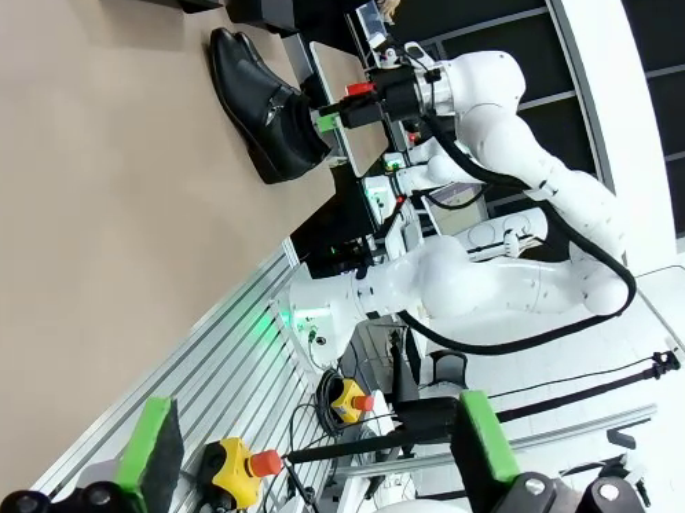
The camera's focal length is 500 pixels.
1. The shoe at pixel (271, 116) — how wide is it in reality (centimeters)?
10.1cm
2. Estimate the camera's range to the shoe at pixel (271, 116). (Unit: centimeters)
73.3cm
